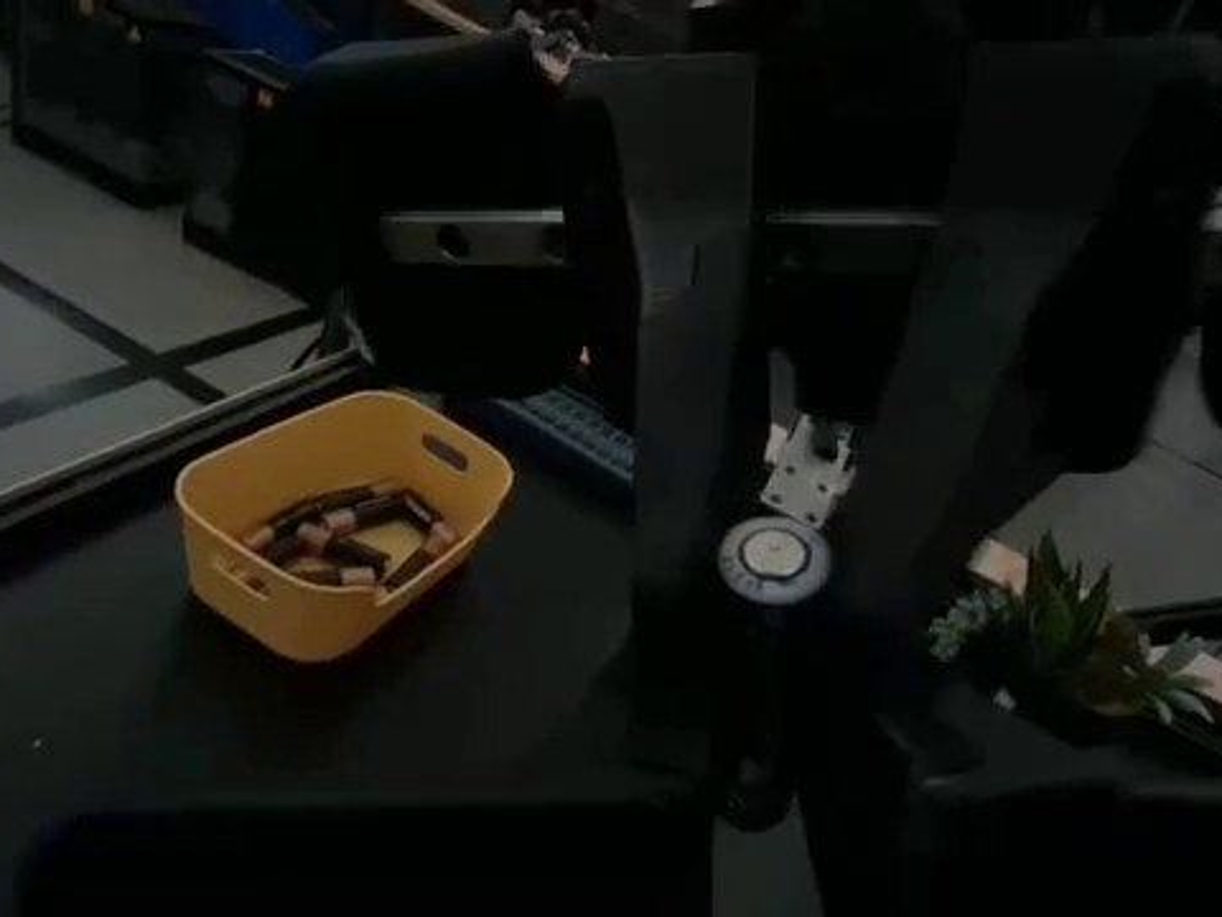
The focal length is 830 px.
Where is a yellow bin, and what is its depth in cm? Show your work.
Position in the image: (372, 436)
Opposite edges: (211, 605), (444, 419)
Size in the image = √((444 − 211)² + (605 − 419)²) = 298 px
Actual size ≈ 15.8 cm
Depth = focal length × actual size ÷ size in the image = 830 × 15.8 ÷ 298 = 44.0 cm
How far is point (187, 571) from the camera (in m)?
0.39
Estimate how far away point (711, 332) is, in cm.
9.9
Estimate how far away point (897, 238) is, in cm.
12.2
